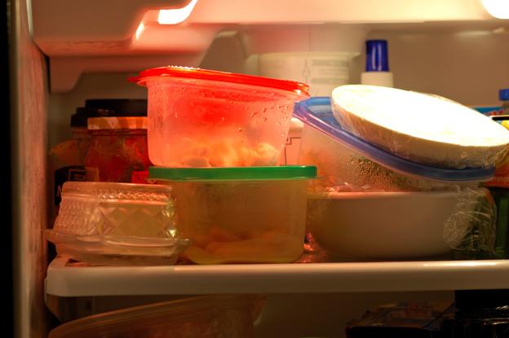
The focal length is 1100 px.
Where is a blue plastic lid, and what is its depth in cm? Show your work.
Location: (375, 154)
Opposite edges: (294, 110), (488, 180)
Span in the image = √((488 − 294)² + (180 − 110)²) = 206 px
Real span ≈ 17.7 cm
Depth = focal length × real span / span in the image = 1100 × 17.7 / 206 = 94.5 cm
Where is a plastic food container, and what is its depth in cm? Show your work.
Location: (369, 160)
Opposite edges: (302, 137), (489, 179)
Span in the image = √((489 − 302)² + (179 − 137)²) = 192 px
Real span ≈ 16.8 cm
Depth = focal length × real span / span in the image = 1100 × 16.8 / 192 = 96.2 cm
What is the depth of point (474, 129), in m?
0.957
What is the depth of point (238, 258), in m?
0.922
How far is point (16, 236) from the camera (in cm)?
84.5
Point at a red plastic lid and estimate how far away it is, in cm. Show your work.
Location: (222, 77)
Opposite edges: (130, 77), (308, 85)
Span in the image = √((308 − 130)² + (85 − 77)²) = 178 px
Real span ≈ 15.1 cm
Depth = focal length × real span / span in the image = 1100 × 15.1 / 178 = 93.3 cm
